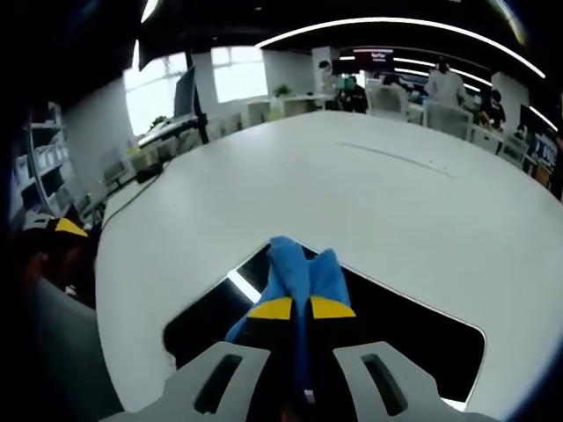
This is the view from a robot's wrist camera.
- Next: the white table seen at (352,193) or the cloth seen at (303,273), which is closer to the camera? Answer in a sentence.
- Comparing how far the white table seen at (352,193) and the cloth seen at (303,273) are from the camera, the nearer is the cloth.
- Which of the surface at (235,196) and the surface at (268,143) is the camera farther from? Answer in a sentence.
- Out of the surface at (235,196) and the surface at (268,143), the one further from the camera is the surface at (268,143).
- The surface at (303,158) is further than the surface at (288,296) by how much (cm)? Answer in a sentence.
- The depth of the surface at (303,158) exceeds that of the surface at (288,296) by 24.7 centimetres.
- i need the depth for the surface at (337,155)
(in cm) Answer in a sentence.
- From where the picture was taken, the surface at (337,155) is about 36.2 centimetres away.
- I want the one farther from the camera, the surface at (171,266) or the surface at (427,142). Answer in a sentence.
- Between the surface at (171,266) and the surface at (427,142), the greater distance from the camera belongs to the surface at (427,142).
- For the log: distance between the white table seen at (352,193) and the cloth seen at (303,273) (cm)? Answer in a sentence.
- The direct distance between the white table seen at (352,193) and the cloth seen at (303,273) works out to 16.0 centimetres.
